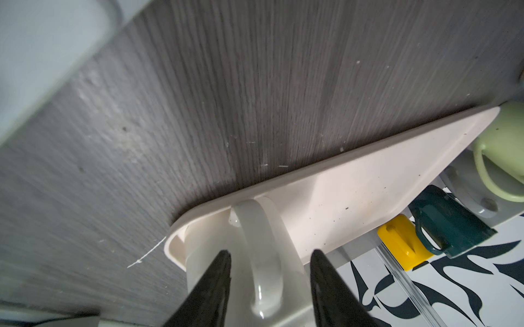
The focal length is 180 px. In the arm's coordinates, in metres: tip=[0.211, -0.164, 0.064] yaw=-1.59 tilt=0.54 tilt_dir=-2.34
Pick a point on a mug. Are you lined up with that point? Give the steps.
Mug: at (270, 292)
Where the gripper would land: (267, 261)
Error right in the image ≈ -0.004 m
Error up in the image ≈ -0.005 m
Image right, in the arm's axes = (cos(yaw), sin(yaw)) = (cos(-1.59), sin(-1.59)) = (-0.019, -1.000)
Image up, in the arm's axes = (-sin(yaw), cos(yaw)) = (1.000, -0.019)
Move = error right × image right + error up × image up = -0.004 × (-0.019, -1.000) + (-0.005) × (1.000, -0.019) = (-0.005, 0.004) m
New position = tip + move = (0.211, -0.164) + (-0.005, 0.004) = (0.206, -0.160) m
Distance to move = √((-0.005)² + 0.004²) = 0.006 m
Lined up (within 0.02 m)? 0.006 < 0.02, so yes
